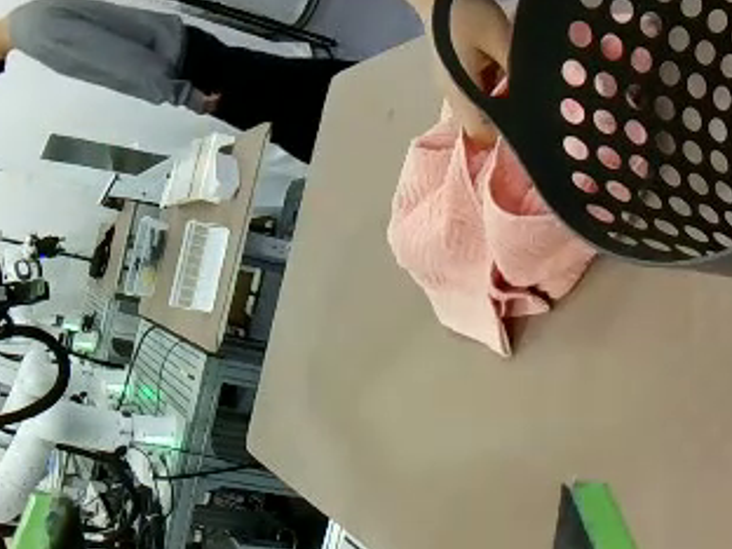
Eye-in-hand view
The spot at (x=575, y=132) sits 42.4 cm from the camera.
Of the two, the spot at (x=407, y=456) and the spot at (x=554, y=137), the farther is the spot at (x=407, y=456).
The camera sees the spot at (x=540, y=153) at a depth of 40.4 cm.
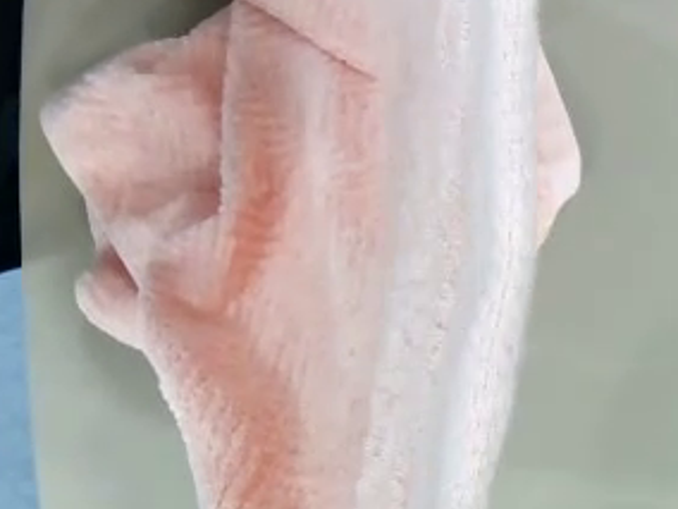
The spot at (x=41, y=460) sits 55.1 cm from the camera.
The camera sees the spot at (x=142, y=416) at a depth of 52.9 cm.
